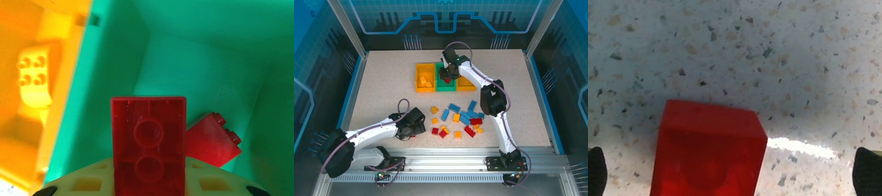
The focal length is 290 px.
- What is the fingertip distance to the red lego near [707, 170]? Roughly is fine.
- 0.01 meters
